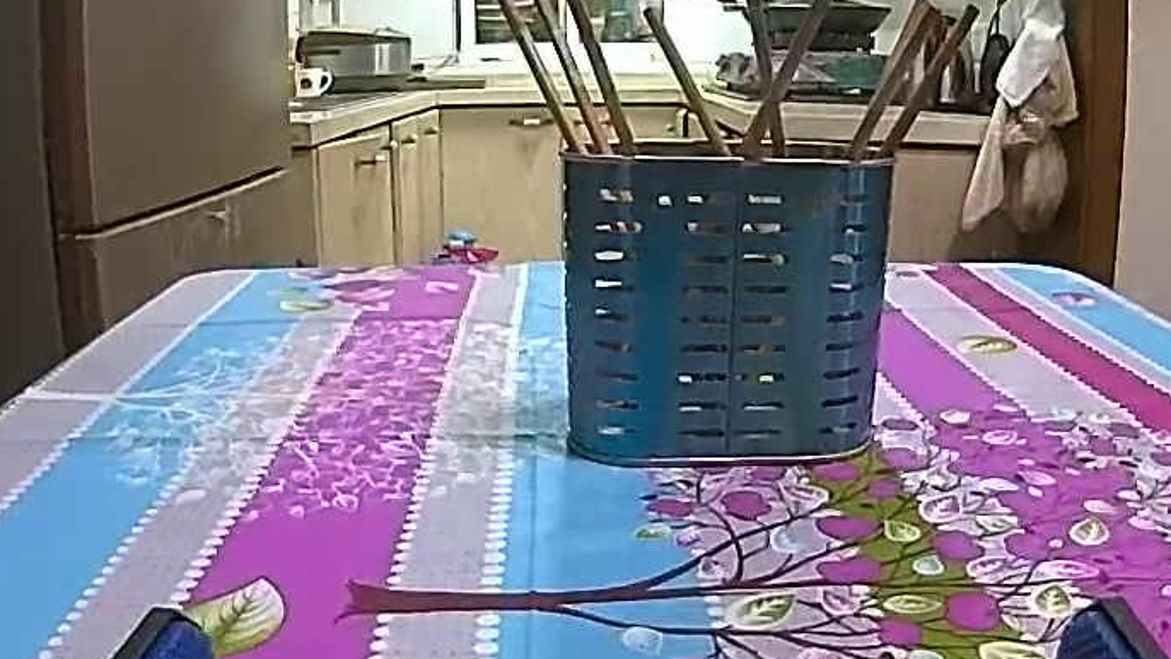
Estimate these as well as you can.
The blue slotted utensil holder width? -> Approximately 14.3 cm
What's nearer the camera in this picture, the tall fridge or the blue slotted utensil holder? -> The blue slotted utensil holder
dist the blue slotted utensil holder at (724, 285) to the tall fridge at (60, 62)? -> Approximately 75.4 cm
